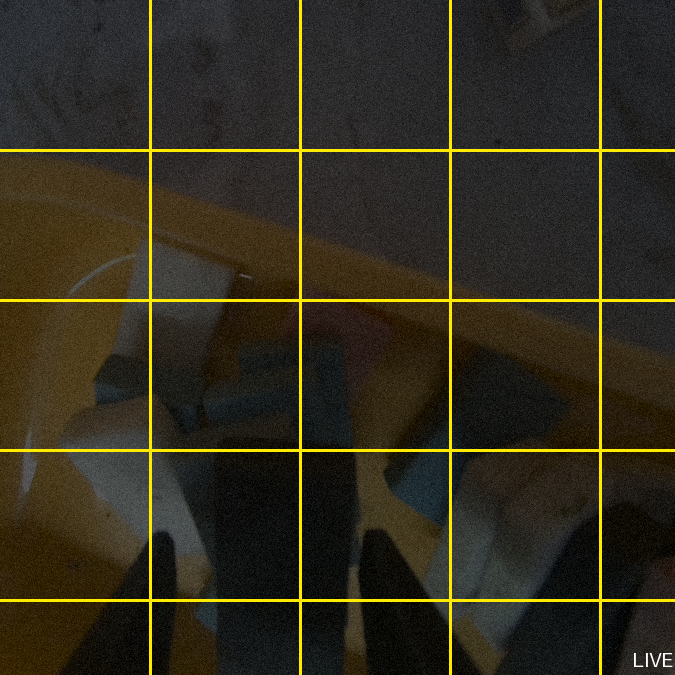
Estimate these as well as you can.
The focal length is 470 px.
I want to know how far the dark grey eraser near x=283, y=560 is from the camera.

~81 millimeters.

